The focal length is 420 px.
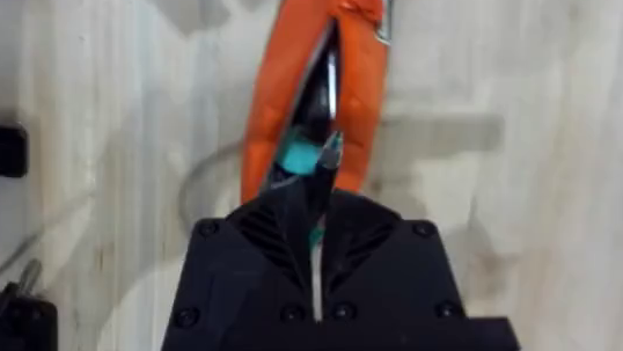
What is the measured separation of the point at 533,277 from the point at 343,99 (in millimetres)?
242

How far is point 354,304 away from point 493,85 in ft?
0.932

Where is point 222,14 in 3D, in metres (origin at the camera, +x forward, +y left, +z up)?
(0.355, 0.075, 0.136)

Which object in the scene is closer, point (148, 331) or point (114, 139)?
point (114, 139)

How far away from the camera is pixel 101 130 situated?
0.384 meters

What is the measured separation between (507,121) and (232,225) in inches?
10.86

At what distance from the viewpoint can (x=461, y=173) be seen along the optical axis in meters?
0.359

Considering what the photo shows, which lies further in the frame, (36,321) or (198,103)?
(36,321)

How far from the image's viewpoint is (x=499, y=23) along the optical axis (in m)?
0.336

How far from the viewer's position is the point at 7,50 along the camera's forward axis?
1.244 ft

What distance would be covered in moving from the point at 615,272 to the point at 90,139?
47.4 centimetres

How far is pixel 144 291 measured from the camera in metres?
0.408

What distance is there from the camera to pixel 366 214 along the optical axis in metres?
0.165

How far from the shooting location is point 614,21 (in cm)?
32.8

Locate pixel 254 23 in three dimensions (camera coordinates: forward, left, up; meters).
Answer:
(0.354, 0.048, 0.128)

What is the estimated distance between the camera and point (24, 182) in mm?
402

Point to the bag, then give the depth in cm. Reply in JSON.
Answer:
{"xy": [310, 82], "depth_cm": 27.3}

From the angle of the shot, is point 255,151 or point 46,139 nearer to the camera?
point 255,151
